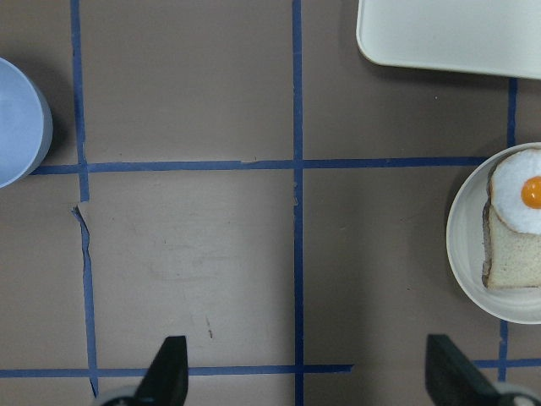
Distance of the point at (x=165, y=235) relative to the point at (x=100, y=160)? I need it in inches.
4.4
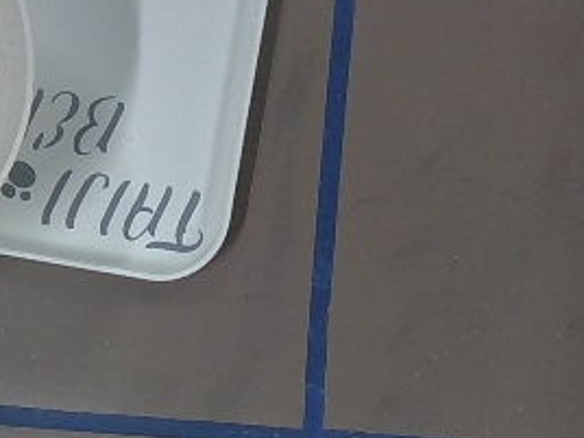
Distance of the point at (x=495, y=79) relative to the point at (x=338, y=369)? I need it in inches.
6.4
